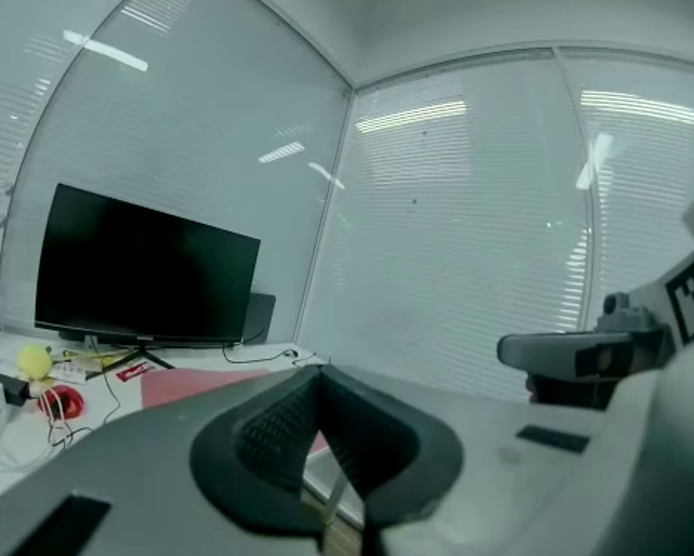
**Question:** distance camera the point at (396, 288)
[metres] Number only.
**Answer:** 0.925

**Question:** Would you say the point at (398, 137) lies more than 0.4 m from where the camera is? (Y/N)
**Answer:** Y

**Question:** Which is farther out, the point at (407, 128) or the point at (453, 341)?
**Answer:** point at (407, 128)

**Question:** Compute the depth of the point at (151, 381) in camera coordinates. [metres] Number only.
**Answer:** 0.446

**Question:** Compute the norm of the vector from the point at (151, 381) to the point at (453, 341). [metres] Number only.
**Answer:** 0.960

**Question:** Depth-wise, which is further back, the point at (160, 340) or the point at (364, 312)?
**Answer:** point at (364, 312)

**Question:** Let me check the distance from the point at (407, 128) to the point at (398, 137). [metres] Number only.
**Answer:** 0.064

